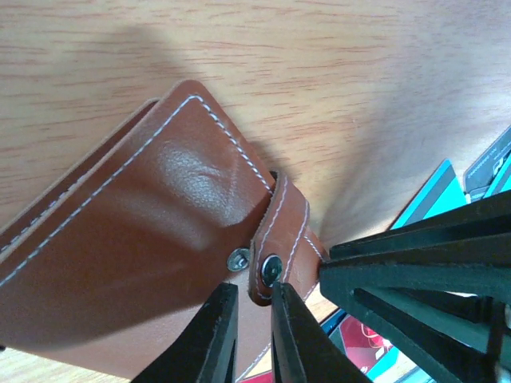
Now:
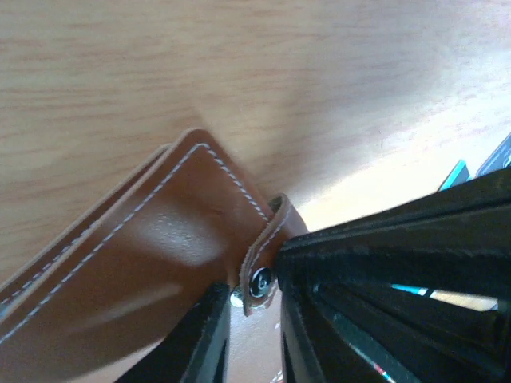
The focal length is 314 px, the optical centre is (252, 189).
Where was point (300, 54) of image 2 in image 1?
[260, 28]
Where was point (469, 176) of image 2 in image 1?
[455, 178]
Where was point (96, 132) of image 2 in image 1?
[19, 95]
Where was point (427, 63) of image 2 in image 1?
[408, 51]
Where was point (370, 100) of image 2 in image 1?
[343, 86]
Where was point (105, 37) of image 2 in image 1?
out of view
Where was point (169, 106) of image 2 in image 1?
[107, 74]
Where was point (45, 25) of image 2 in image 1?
out of view
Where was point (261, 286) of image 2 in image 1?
moved
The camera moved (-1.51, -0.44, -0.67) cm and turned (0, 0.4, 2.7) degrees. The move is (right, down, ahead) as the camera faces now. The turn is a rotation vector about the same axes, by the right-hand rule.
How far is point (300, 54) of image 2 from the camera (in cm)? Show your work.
In image 1: (260, 28)
Lens distortion: small
With the camera's turn undone = (260, 28) rotated by (0, -0.4, -2.7) degrees = (250, 28)
Disparity in x = 250 − 300 = -50 px
Pixels from centre = 250 − 252 = -2 px
Depth = (focal length × move right − pixels from centre × move ahead) / disparity = (314 × (-1.51) − (-2) × (-0.67)) / (-50) = (-474.14 − 1.34) / (-50) = -475.48 / (-50) = 9.5 cm
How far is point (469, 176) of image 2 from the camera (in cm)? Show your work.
In image 1: (455, 178)
Lens distortion: small
With the camera's turn undone = (455, 178) rotated by (0, -0.4, -2.7) degrees = (451, 169)
Disparity in x = 451 − 469 = -18 px
Pixels from centre = 451 − 252 = 199 px
Depth = (focal length × move right − pixels from centre × move ahead) / disparity = (314 × (-1.51) − 199 × (-0.67)) / (-18) = (-474.14 − (-133.33)) / (-18) = -340.81 / (-18) = 18.9 cm
